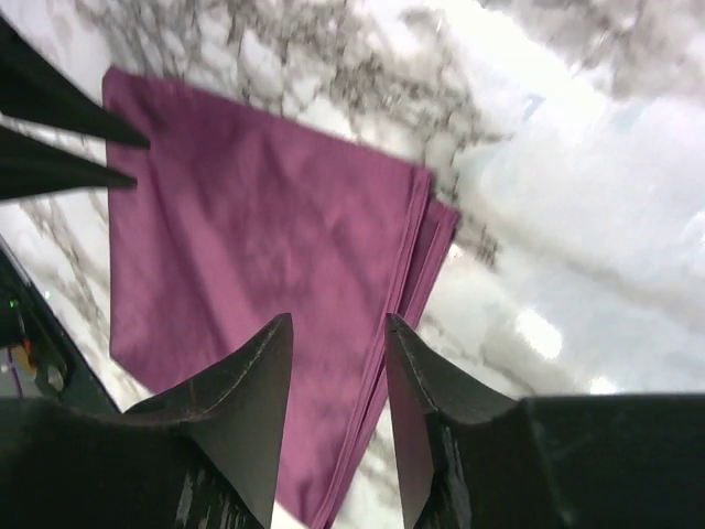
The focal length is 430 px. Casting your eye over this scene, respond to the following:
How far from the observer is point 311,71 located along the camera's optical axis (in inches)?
8.68

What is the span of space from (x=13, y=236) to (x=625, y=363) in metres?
0.566

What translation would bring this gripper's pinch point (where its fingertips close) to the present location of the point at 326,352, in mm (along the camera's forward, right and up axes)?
(111, -11, -32)

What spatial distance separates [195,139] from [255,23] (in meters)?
0.081

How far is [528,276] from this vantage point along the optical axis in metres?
0.188

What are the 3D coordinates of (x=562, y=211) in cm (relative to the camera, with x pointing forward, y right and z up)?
(17.5, 8.4, 2.3)

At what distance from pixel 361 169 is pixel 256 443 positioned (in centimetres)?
15.5

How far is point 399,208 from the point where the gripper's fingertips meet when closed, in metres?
0.082

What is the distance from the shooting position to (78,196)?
0.371 metres

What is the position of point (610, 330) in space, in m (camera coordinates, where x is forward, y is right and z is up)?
(0.176, 0.105, -0.026)

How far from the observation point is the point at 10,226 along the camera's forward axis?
1.517 ft

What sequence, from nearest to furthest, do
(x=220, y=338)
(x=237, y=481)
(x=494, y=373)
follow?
1. (x=237, y=481)
2. (x=494, y=373)
3. (x=220, y=338)

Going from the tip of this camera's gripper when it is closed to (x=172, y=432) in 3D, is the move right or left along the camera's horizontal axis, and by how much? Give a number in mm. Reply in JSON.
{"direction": "left", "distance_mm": 16}

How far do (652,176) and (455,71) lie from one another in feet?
0.287

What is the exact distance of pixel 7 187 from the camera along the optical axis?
22.3 cm

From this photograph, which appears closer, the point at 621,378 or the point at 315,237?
the point at 621,378

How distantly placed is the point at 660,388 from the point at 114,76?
0.353m

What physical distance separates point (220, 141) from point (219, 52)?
5.0 cm

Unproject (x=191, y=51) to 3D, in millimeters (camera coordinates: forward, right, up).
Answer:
(261, -100, 131)

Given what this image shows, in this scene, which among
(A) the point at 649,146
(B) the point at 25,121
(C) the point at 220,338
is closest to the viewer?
(A) the point at 649,146

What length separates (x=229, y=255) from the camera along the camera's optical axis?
28.2cm

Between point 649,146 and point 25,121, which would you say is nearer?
point 649,146

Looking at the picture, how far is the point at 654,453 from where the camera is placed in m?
0.031

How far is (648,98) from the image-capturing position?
0.151 meters

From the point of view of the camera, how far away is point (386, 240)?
219 mm

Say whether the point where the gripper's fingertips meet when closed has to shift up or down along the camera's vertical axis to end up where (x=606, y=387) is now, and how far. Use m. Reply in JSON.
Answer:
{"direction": "down", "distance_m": 0.031}

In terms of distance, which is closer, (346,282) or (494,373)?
(494,373)
